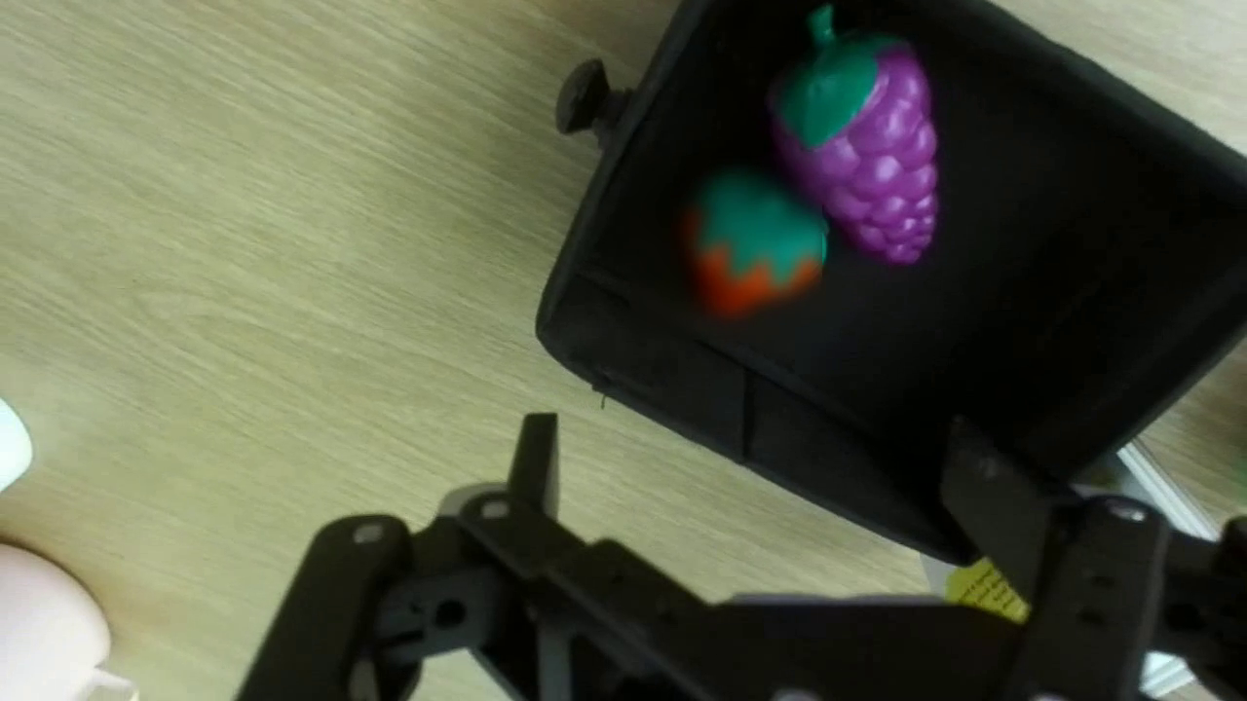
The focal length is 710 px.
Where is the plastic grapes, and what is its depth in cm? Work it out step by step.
Pixel: (883, 171)
Opposite edges: (778, 150), (934, 126)
Span in pixels = √((934 - 778)² + (150 - 126)²) = 158 px
Physical span ≈ 4.0 cm
Depth = focal length · physical span / span in pixels = 710 · 4.0 / 158 = 18.0 cm
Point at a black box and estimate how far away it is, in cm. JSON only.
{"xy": [1062, 224], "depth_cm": 23.5}
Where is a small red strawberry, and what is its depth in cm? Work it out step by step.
Pixel: (748, 247)
Opposite edges: (723, 172), (780, 296)
Span in pixels = √((780 - 723)² + (296 - 172)²) = 136 px
Physical span ≈ 4.2 cm
Depth = focal length · physical span / span in pixels = 710 · 4.2 / 136 = 21.9 cm
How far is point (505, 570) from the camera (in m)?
0.104
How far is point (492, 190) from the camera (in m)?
0.272
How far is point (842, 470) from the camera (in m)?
0.236
